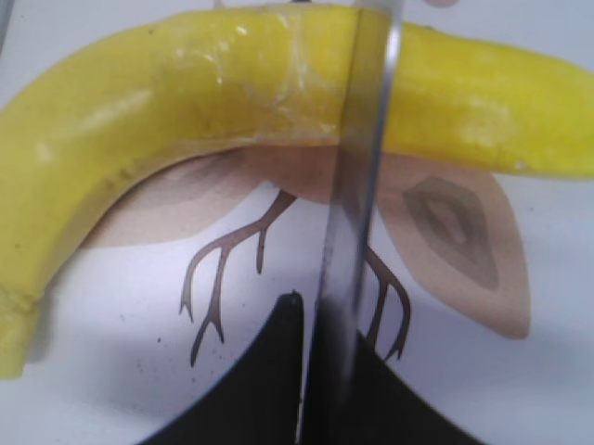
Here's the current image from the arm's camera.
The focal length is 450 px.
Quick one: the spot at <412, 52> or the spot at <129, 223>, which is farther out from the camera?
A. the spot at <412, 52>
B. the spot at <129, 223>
B
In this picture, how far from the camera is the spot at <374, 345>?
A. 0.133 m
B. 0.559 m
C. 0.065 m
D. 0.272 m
A
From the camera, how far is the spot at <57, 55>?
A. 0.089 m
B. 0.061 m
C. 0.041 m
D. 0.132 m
D
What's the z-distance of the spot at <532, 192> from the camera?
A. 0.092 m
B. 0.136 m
B
